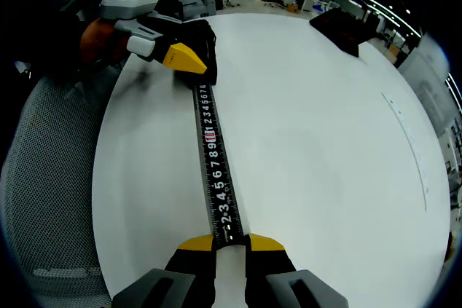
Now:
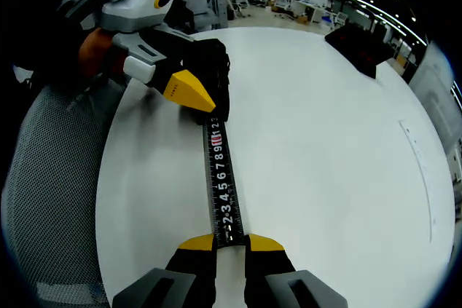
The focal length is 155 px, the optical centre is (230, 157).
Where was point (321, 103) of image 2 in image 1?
[301, 74]
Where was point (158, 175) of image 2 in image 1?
[152, 137]
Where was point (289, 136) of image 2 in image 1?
[271, 99]
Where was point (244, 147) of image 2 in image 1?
[230, 108]
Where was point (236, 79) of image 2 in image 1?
[222, 57]
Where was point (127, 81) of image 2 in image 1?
[122, 67]
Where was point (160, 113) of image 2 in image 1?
[154, 88]
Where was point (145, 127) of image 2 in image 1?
[140, 100]
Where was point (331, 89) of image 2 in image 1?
[312, 64]
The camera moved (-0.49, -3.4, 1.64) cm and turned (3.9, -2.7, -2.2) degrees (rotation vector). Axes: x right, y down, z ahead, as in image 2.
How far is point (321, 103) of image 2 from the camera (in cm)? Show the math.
Same point in image 1: (301, 74)
Lens distortion: too large to triangulate
Estimated depth ≈ 18.2 cm
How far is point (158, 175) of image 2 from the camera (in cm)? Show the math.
Same point in image 1: (152, 137)
Lens distortion: too large to triangulate
Estimated depth ≈ 15.4 cm
